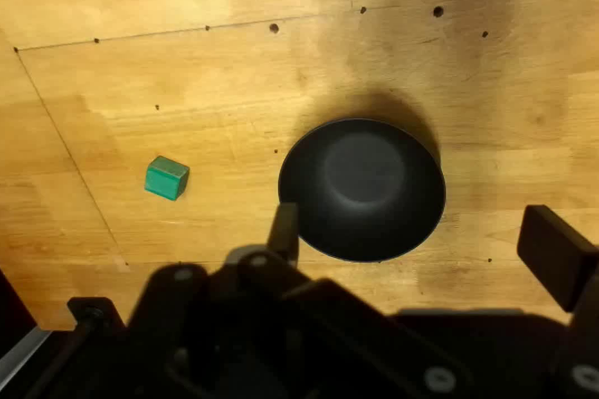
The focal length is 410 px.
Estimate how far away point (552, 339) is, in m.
0.087
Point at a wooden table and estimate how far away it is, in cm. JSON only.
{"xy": [223, 131], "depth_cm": 49.7}
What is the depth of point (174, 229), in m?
0.581
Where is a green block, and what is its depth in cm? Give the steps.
Position in the image: (166, 178)
Edge pixels: (159, 195), (173, 160)
Apparent span = sqrt((173 - 159)^2 + (195 - 160)^2) = 38 px
True span ≈ 4.8 cm
Depth = focal length * true span / apparent span = 410 * 4.8 / 38 = 51.8 cm
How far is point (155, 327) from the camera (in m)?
0.086
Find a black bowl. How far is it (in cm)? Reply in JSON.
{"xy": [363, 234], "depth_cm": 50.5}
